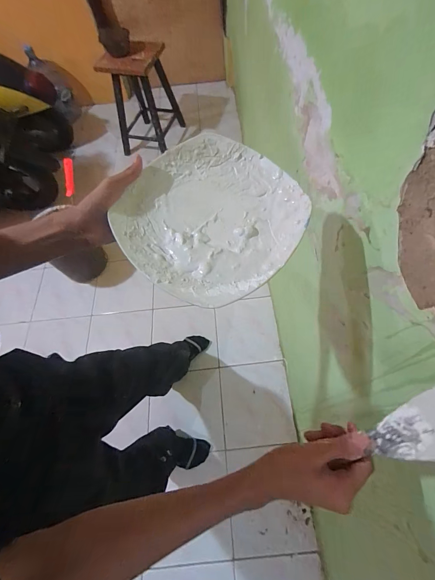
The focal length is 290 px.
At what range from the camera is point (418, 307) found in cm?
31.9

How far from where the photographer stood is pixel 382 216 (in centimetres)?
35.3

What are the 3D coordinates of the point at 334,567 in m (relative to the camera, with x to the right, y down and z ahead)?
(0.361, 0.840, 0.989)

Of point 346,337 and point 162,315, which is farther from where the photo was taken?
point 162,315

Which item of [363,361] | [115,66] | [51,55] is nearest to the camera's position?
[363,361]

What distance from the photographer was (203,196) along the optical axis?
0.405 metres

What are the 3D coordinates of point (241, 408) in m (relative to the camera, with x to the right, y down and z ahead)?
(0.099, 0.464, 1.225)

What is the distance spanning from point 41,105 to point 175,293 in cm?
191.3

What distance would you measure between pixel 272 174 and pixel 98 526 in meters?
0.462

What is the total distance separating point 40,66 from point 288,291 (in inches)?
91.50

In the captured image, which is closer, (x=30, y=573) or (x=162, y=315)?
(x=30, y=573)

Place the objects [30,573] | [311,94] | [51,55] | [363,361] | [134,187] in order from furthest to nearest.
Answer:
1. [51,55]
2. [311,94]
3. [363,361]
4. [134,187]
5. [30,573]

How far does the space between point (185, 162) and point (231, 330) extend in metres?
1.028

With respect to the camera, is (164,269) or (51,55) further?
(51,55)

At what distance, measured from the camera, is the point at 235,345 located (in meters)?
1.341

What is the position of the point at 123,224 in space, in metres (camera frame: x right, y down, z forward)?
(-0.122, -0.087, 0.375)

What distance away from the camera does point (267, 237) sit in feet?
1.233

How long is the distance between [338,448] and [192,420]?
0.973 meters

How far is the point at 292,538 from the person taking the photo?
1058mm

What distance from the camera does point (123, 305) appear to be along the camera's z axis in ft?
4.785

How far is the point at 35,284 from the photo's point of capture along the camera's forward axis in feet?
4.589

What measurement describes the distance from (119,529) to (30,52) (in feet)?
8.804

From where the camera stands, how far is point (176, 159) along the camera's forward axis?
0.411 m
